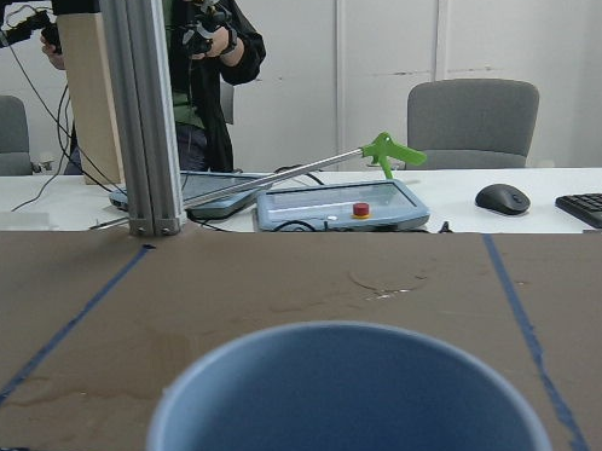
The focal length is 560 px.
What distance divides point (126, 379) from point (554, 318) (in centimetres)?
35.5

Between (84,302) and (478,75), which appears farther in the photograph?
(478,75)

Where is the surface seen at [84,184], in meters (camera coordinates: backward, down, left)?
(-1.346, -0.100, 0.528)

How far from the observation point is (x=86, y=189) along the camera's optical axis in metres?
1.308

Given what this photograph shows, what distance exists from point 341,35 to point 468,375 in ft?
7.981

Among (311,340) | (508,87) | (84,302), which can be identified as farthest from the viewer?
(508,87)

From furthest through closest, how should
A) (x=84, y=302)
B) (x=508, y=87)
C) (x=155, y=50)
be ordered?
(x=508, y=87) > (x=155, y=50) > (x=84, y=302)

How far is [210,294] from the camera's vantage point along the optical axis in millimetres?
547

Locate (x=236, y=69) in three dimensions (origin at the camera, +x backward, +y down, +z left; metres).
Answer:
(-1.712, -0.478, 0.198)

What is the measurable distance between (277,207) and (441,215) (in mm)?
302

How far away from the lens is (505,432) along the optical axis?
13.7 centimetres

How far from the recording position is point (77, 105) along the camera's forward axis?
130.3cm

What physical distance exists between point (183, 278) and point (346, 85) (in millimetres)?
2044

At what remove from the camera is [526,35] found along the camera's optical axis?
235.4 cm

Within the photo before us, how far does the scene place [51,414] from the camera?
1.253ft

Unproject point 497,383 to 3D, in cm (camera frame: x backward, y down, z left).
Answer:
(-15.6, 4.4, -5.4)

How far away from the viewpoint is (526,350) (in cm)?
43.8

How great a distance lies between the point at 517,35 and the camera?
2357 millimetres

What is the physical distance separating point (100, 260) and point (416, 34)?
207.5 centimetres

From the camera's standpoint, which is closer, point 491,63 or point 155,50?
point 155,50

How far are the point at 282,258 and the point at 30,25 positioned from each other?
3.701 feet

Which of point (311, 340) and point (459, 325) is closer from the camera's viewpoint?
point (311, 340)

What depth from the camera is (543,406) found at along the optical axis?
0.374 m
